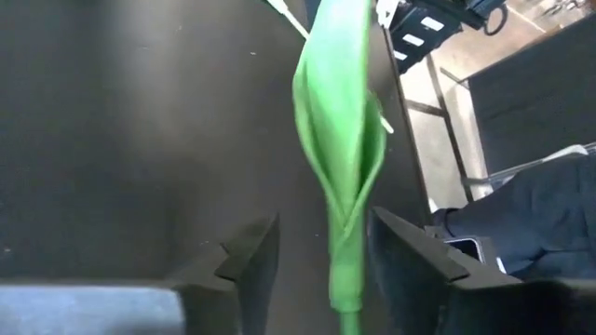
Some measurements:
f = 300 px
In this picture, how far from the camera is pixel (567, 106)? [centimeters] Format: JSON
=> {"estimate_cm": 165}
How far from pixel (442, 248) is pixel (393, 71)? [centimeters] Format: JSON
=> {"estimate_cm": 36}
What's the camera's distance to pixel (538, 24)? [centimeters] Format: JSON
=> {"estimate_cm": 352}
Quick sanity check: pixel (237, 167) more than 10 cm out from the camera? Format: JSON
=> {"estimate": true}
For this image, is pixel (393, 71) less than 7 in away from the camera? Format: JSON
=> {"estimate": false}
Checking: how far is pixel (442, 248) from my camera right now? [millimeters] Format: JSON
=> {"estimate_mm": 73}
